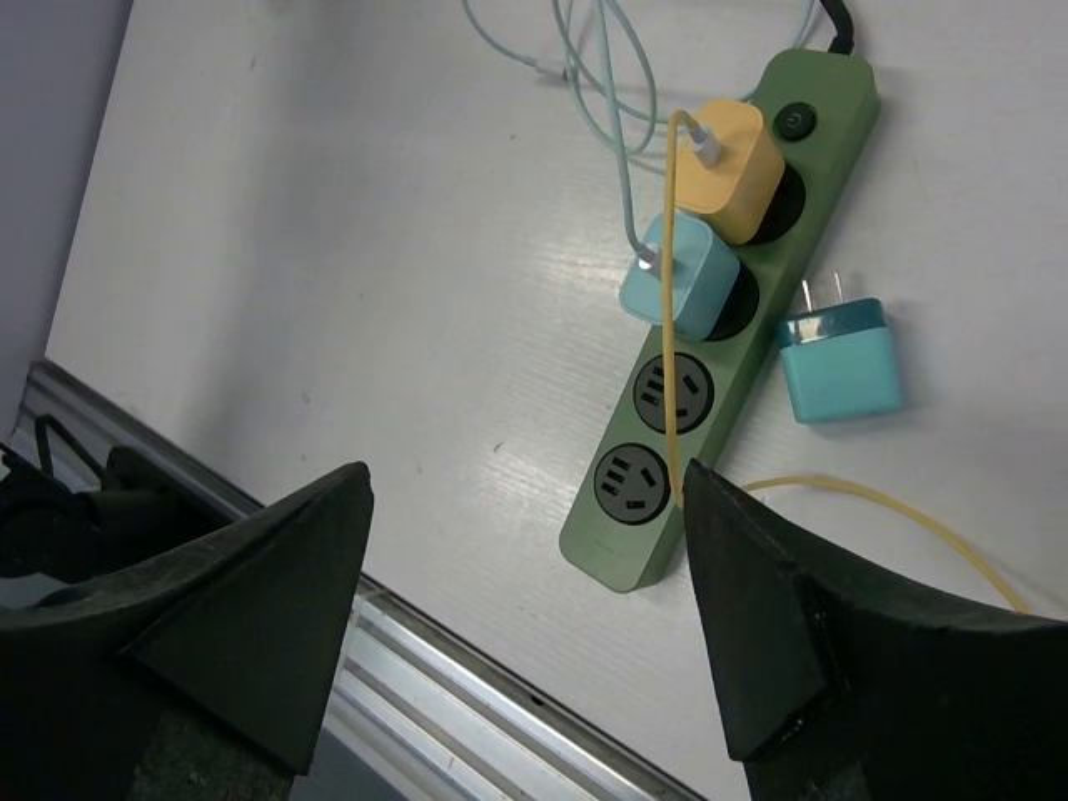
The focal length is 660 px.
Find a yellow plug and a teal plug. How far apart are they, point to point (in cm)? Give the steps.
Yellow plug: at (733, 154), depth ≈ 24.1 cm
Teal plug: at (841, 369), depth ≈ 26.0 cm
Gap across the image ≈ 9.2 cm
Depth gap = 26.0 - 24.1 = 1.9 cm
Straight-line distance = √(gap across the image² + depth gap²) = √(9.2² + 1.9²) = 9.4 cm
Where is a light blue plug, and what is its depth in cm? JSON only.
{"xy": [680, 281], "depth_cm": 24.8}
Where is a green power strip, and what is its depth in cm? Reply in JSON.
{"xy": [701, 384], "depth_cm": 28.2}
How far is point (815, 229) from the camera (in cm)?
27.9
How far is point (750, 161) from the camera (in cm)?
24.1
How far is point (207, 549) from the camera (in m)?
0.095
